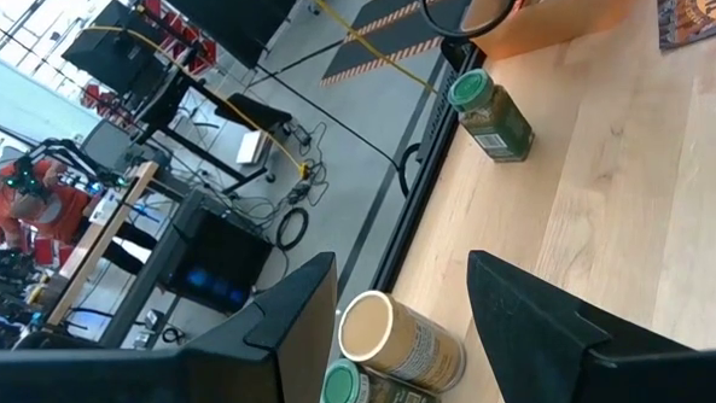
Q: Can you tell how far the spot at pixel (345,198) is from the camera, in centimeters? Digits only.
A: 223.4
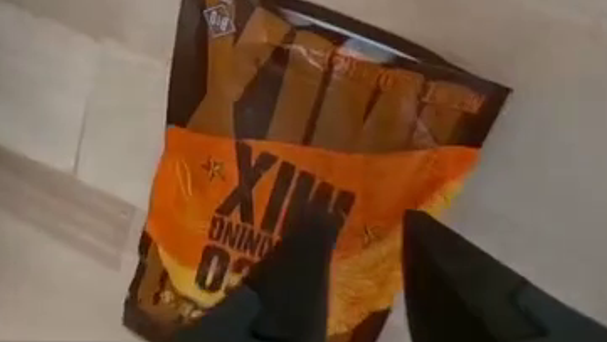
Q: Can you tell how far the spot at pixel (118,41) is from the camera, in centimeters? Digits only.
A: 14.7
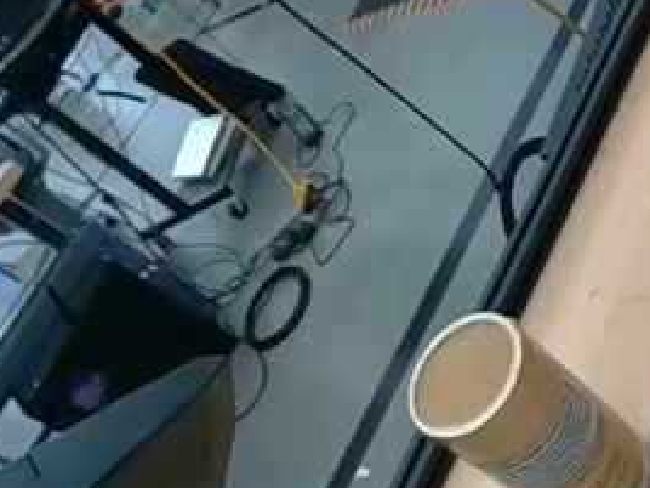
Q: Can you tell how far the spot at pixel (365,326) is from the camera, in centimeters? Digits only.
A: 207.7
